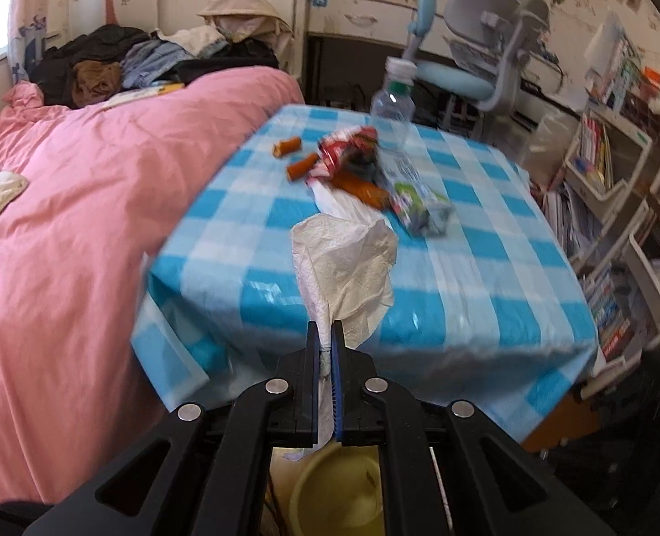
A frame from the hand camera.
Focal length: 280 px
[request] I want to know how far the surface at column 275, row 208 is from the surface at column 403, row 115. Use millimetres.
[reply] 221
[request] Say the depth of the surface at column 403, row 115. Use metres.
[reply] 0.338
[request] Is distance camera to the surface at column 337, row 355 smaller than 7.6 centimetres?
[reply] Nope
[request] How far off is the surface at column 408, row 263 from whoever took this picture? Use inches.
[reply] 10.2
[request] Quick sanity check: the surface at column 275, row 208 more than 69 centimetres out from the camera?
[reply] Nope
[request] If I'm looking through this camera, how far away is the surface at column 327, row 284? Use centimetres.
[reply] 11.8
